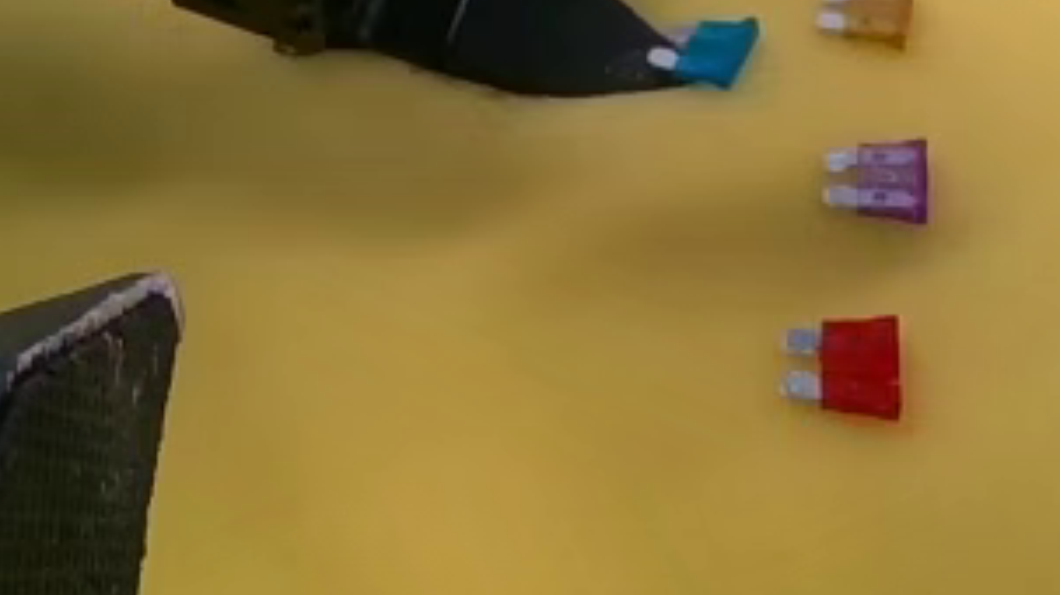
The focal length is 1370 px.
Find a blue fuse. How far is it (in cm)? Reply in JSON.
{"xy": [711, 54], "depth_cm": 28.0}
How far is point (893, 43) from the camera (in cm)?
28.3
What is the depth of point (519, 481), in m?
0.22
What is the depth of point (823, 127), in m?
0.27
